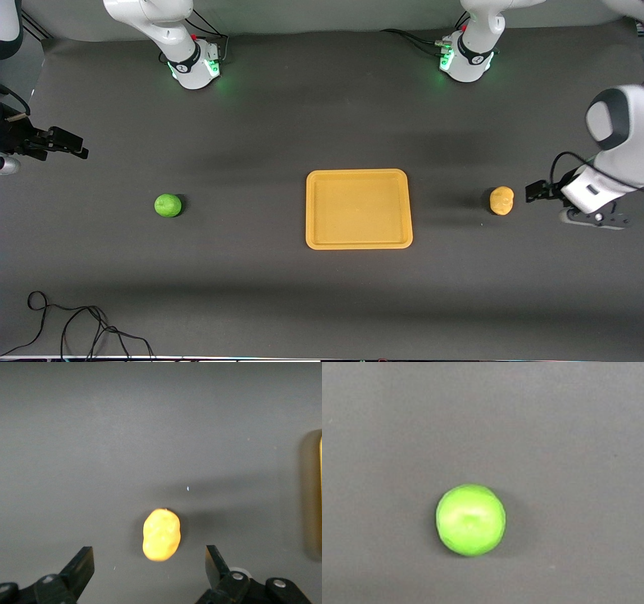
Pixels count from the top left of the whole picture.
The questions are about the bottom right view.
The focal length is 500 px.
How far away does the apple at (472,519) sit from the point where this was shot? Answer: 51.7 cm
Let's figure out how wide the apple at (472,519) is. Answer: 7.5 cm
